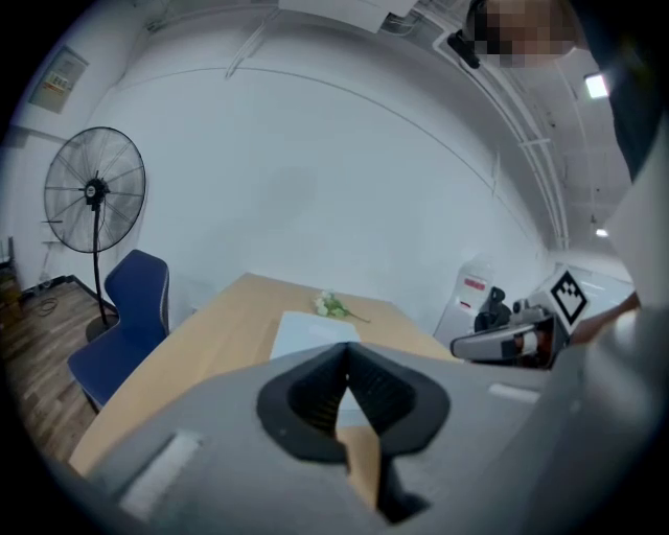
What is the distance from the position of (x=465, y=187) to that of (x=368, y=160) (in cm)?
106.0

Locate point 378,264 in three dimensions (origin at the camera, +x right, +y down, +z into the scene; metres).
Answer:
(0.286, -0.006, 1.137)

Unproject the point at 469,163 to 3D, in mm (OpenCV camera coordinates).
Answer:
(1332, -1052, 1173)

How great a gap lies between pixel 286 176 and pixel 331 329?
0.905 meters

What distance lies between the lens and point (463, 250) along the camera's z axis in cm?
134.3

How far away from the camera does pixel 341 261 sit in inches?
41.83

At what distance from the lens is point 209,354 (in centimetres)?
28.7

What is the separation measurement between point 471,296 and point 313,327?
1575mm

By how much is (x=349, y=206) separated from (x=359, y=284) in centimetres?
55.1

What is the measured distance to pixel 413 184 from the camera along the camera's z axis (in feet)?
3.529

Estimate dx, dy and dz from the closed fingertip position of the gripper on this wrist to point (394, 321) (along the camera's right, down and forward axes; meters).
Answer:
(0.315, 0.277, 0.769)

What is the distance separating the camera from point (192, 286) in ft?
2.823

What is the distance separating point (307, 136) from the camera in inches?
33.24

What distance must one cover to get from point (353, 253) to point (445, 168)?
1151 mm

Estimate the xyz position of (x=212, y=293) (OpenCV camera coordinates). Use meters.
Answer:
(-0.870, 0.188, 0.901)

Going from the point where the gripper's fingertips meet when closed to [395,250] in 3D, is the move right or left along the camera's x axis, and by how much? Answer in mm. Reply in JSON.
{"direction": "right", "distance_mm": 411}

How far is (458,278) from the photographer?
4.639 feet

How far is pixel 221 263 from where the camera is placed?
2.896 feet

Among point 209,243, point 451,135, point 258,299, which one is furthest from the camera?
point 451,135

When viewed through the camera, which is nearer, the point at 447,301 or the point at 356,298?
the point at 356,298

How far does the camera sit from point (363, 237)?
106.6 cm

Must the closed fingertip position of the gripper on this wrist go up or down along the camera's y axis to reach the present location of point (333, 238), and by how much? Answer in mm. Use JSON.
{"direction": "up", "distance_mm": 230}

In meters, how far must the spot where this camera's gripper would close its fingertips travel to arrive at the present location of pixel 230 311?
0.556

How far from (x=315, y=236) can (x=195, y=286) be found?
2.987 feet

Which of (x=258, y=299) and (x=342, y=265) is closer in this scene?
(x=258, y=299)

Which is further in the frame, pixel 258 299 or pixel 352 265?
pixel 352 265

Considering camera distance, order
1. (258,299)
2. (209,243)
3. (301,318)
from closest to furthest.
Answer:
(301,318)
(258,299)
(209,243)
